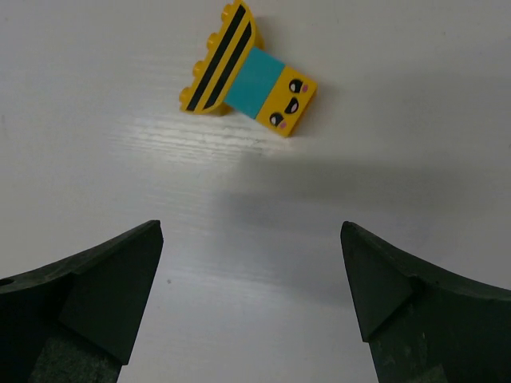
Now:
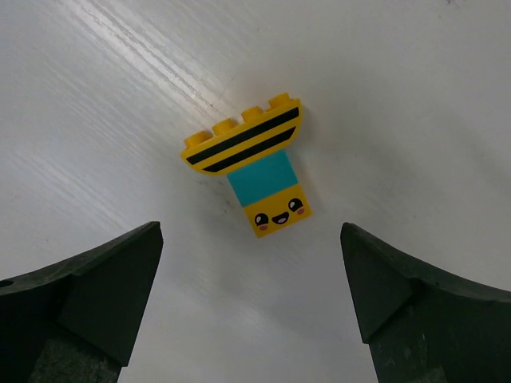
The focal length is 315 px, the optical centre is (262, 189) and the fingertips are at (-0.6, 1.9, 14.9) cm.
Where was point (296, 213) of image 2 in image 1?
[302, 92]
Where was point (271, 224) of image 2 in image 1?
[287, 117]
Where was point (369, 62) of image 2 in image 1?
out of view
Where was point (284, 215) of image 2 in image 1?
[294, 101]
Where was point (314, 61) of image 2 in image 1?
out of view
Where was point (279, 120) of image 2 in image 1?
[233, 26]
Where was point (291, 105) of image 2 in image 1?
[235, 7]
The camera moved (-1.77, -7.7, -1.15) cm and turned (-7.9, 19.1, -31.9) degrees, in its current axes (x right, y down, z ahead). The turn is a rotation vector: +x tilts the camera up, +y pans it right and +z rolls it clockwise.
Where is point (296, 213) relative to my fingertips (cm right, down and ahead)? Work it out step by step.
Same point in image 1: (302, 92)
Lens distortion: small
With the camera's turn undone = (302, 92) rotated by (7.9, -19.1, 31.9) degrees = (260, 55)
Disparity in y = 55 - 213 = -158 px
Pixels from centre = 55 - 189 = -134 px
Depth = (focal length · move down - pixels from centre · move ahead) / disparity = (315 · (-7.7) - (-134) · (-1.15)) / (-158) = (-2425.5 - 154.1) / (-158) = -2579.6 / (-158) = 16.3 cm
Right of the camera = (x - centre x) · depth / focal length = (296 - 262) · 16.3 / 315 = 1.8 cm
Down from the camera = (y - centre y) · depth / focal length = (213 - 189) · 16.3 / 315 = 1.2 cm
Offset = (right, down, depth) - fingertips = (1.8, 1.2, 16.3) - (-0.6, 1.9, 14.9) = (2.4, -0.7, 1.4) cm
Between the fingers? maybe
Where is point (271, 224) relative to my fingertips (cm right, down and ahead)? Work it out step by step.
Same point in image 1: (287, 117)
Lens distortion: small
With the camera's turn undone = (287, 117) rotated by (7.9, -19.1, 31.9) degrees = (234, 67)
Disparity in y = 67 - 224 = -157 px
Pixels from centre = 67 - 189 = -122 px
Depth = (focal length · move down - pixels from centre · move ahead) / disparity = (315 · (-7.7) - (-122) · (-1.15)) / (-157) = (-2425.5 - 140.3) / (-157) = -2565.8 / (-157) = 16.3 cm
Right of the camera = (x - centre x) · depth / focal length = (271 - 262) · 16.3 / 315 = 0.5 cm
Down from the camera = (y - centre y) · depth / focal length = (224 - 189) · 16.3 / 315 = 1.8 cm
Offset = (right, down, depth) - fingertips = (0.5, 1.8, 16.3) - (-0.6, 1.9, 14.9) = (1.1, -0.1, 1.4) cm
Between the fingers? maybe
